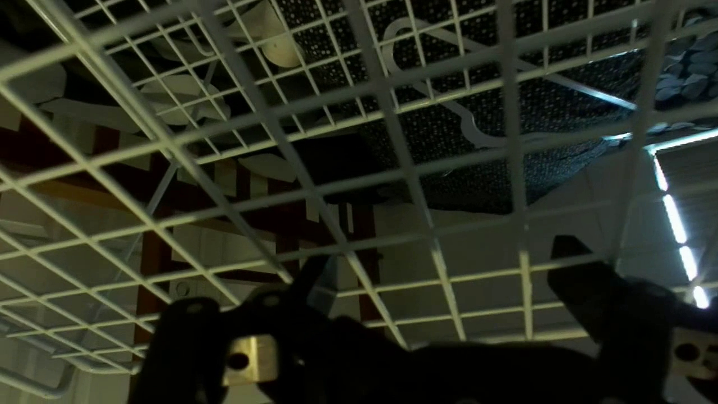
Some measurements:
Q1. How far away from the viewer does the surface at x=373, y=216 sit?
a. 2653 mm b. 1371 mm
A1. b

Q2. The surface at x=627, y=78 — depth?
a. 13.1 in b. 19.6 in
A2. b

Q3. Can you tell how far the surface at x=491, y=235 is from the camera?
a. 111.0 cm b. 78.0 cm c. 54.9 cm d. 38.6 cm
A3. a

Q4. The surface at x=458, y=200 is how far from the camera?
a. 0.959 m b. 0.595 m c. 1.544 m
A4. a

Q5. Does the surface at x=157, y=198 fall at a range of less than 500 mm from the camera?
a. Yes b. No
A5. b

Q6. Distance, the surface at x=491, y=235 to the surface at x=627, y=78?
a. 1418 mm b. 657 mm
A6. b

